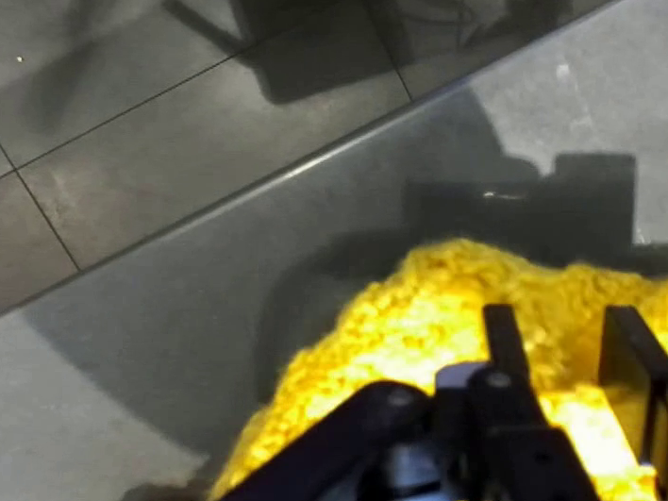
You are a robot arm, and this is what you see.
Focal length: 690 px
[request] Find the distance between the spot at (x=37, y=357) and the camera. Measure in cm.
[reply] 24.3cm
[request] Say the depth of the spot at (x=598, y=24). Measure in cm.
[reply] 20.4cm
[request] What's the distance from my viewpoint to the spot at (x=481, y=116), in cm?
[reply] 21.3cm
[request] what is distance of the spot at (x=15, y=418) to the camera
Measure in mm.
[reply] 247mm
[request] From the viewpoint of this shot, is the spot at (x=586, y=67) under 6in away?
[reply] no
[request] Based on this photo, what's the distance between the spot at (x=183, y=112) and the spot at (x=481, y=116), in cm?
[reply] 95.4cm
